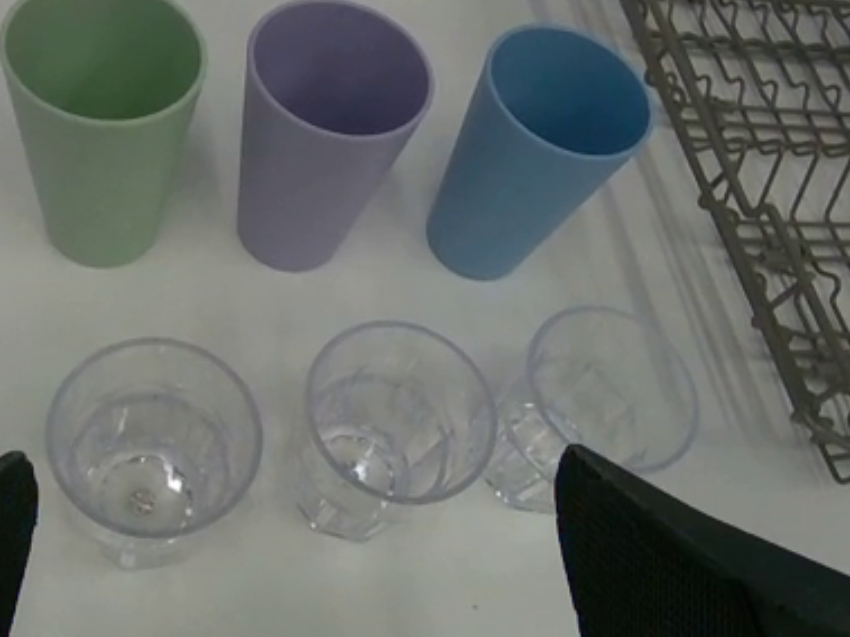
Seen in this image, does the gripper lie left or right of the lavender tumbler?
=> left
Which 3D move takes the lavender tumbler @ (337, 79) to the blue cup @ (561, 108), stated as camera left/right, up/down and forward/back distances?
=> right 122 mm, down 8 mm, forward 23 mm
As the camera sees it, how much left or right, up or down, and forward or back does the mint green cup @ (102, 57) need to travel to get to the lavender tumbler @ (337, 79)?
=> right 115 mm, down 3 mm, forward 27 mm
